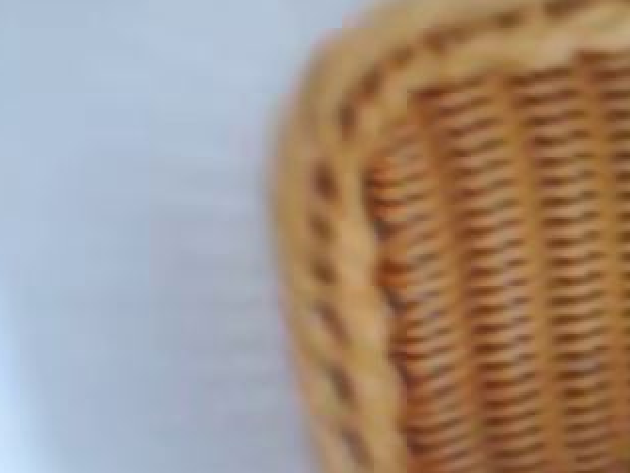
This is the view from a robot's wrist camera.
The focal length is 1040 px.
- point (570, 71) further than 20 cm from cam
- Yes.
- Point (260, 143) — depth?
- 0.258 m.
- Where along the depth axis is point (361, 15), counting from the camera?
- 0.256 m.
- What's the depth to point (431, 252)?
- 0.263 m.
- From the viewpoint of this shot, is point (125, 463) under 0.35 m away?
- Yes.
